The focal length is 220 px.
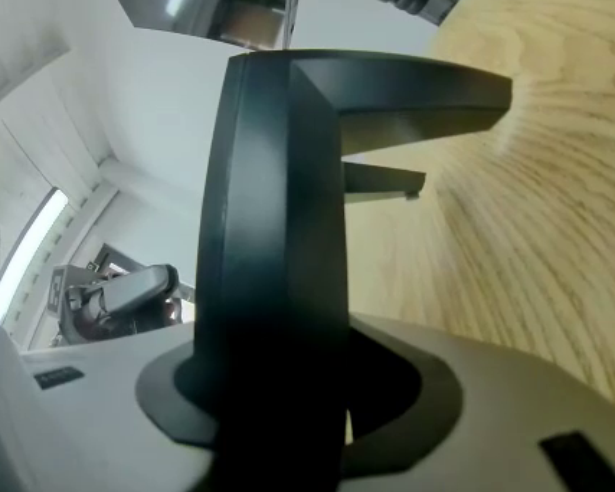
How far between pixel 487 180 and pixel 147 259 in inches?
101.86

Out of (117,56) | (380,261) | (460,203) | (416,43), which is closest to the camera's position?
(460,203)

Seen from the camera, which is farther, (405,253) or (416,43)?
(416,43)

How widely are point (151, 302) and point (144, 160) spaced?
2.140 m

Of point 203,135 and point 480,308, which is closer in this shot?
point 480,308

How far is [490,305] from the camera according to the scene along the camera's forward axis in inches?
2.85

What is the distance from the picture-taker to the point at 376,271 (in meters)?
0.173

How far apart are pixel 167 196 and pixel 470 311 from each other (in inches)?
92.85

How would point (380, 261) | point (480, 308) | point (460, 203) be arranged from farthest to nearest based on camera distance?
point (380, 261), point (460, 203), point (480, 308)

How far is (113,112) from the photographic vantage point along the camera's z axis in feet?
3.680

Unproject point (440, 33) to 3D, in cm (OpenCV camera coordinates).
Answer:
(15.2, -22.3, 14.6)

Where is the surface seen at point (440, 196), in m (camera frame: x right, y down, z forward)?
(0.083, -0.028, 0.121)

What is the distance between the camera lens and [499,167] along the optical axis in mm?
80

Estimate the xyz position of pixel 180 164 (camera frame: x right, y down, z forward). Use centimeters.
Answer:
(-106.4, -64.7, 155.0)

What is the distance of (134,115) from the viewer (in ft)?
3.714

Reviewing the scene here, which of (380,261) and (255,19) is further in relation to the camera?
(255,19)

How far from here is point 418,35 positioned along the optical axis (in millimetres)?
493

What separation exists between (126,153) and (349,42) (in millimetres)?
2185

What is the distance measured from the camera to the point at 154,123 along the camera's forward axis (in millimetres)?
1170

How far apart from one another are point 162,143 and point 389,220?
1843 mm

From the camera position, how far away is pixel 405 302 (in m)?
0.126

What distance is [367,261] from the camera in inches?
7.62

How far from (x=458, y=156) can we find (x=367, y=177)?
60 mm
